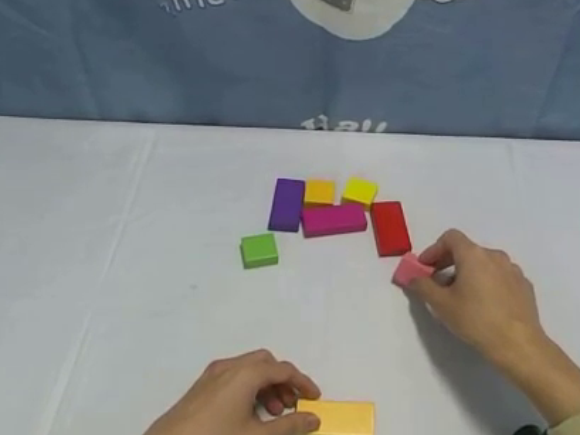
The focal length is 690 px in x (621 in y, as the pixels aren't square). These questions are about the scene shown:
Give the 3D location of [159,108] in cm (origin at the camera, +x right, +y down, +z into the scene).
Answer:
(-13.9, -13.0, 73.9)

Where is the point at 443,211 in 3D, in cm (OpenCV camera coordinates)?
(15.3, -0.7, 67.9)

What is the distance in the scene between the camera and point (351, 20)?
619mm

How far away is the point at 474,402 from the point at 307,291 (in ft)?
0.563

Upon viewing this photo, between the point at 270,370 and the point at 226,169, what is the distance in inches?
10.62

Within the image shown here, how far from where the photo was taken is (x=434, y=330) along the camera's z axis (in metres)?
0.604

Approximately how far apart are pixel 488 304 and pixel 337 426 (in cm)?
15.3

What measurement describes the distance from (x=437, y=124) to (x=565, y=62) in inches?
6.07

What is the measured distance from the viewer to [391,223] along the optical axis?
66.8cm

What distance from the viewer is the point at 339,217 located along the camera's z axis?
67.7cm

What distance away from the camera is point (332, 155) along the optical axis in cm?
72.6

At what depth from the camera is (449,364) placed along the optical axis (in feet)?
1.909

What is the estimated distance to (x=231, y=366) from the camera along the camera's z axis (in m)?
0.515

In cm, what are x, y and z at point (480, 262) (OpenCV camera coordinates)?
(14.9, 3.9, 53.8)

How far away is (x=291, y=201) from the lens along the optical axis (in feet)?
2.240

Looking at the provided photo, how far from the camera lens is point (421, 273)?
2.011 ft
